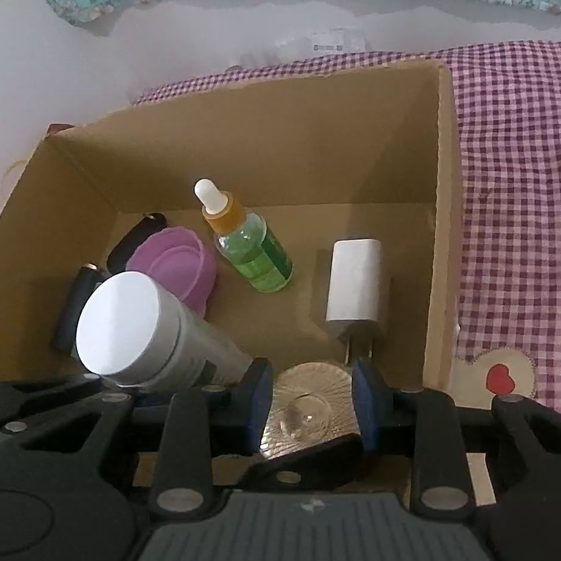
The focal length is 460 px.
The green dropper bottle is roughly 30 mm across.
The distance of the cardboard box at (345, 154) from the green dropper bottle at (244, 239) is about 80 mm.
